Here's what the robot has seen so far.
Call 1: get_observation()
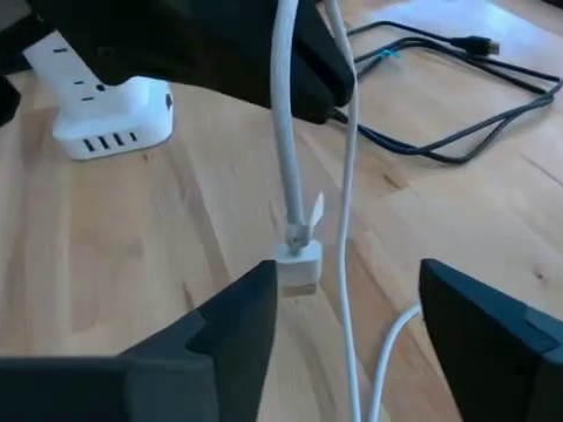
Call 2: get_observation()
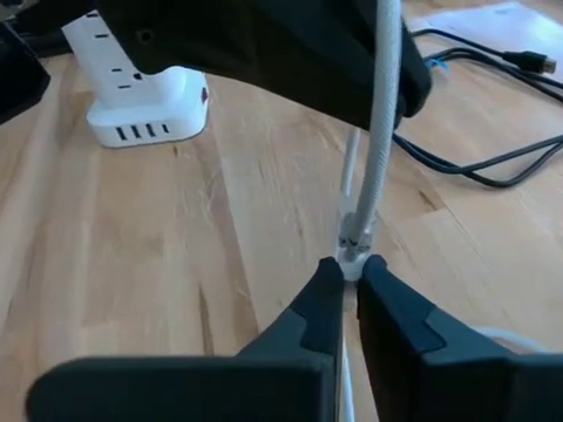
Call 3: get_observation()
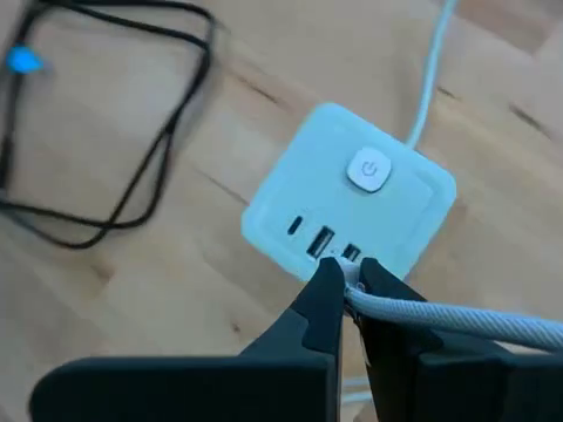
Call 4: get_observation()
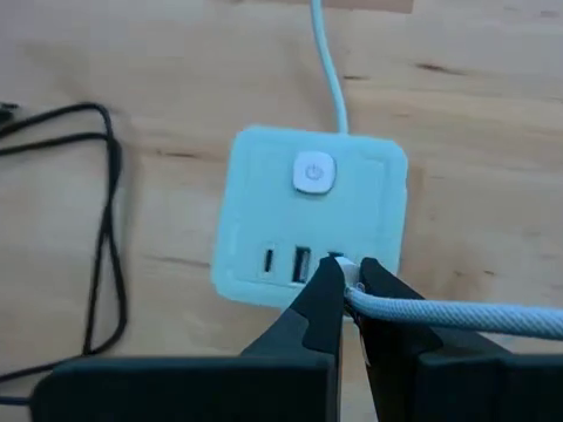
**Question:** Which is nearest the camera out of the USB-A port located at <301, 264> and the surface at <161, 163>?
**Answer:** The USB-A port located at <301, 264>

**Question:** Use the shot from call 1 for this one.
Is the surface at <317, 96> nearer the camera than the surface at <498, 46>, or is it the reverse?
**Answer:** The surface at <317, 96>

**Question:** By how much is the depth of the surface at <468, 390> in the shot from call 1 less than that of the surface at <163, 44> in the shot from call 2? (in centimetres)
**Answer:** 3.1cm

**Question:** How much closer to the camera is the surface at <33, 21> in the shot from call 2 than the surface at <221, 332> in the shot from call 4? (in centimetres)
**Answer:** 12.5cm

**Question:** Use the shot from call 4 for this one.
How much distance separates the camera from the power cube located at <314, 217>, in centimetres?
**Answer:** About 13.7cm

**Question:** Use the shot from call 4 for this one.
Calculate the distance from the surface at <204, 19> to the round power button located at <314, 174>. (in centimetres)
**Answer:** About 17.2cm

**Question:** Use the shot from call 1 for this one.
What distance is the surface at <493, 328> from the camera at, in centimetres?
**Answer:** About 6.7cm

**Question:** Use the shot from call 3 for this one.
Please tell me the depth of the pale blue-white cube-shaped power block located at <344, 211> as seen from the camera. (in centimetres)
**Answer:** About 14.6cm

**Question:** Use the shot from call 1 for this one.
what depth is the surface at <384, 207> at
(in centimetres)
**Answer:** About 24.0cm

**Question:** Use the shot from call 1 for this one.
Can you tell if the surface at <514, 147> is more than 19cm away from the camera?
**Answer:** Yes

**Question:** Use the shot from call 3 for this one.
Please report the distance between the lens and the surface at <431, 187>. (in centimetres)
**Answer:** About 13.8cm

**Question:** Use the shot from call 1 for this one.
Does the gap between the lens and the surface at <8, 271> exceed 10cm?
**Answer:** Yes

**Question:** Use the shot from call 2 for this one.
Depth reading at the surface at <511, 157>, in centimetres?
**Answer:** About 24.7cm

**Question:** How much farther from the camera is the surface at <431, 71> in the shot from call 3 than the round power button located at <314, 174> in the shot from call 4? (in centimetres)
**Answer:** 8.4cm

